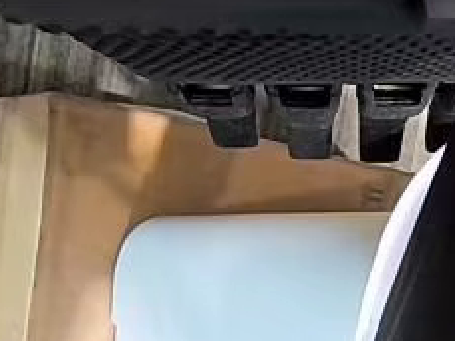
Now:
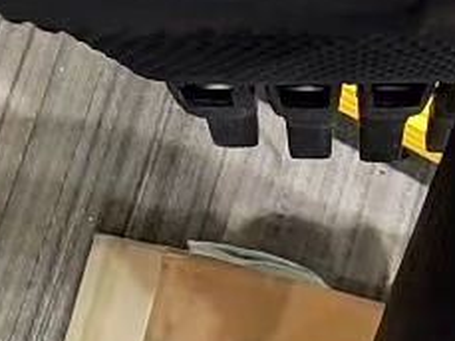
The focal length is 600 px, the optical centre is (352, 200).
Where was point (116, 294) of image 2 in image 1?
[13, 151]
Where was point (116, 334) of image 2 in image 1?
[25, 190]
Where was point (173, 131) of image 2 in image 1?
out of view
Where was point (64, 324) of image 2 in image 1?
out of view
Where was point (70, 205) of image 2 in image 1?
out of view
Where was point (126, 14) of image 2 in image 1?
on the gripper
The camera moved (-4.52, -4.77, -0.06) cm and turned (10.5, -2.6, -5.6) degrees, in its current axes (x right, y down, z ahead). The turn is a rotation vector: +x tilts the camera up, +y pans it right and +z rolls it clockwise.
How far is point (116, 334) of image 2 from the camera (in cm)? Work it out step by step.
In image 1: (25, 190)
Lens distortion: small
Without the rotation = (25, 190) rotated by (-10.5, 2.6, 5.6) degrees = (54, 269)
Disparity in y = 269 - 334 = -65 px
Pixels from centre = 269 - 200 = 69 px
Depth = (focal length · move down - pixels from centre · move ahead) / disparity = (600 · (-4.77) - 69 · (-0.06)) / (-65) = (-2862 - (-4.14)) / (-65) = -2857.86 / (-65) = 44.0 cm
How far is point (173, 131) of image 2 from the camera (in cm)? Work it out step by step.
In image 1: out of view, so can't triangulate
Estimated depth ≈ 57.9 cm
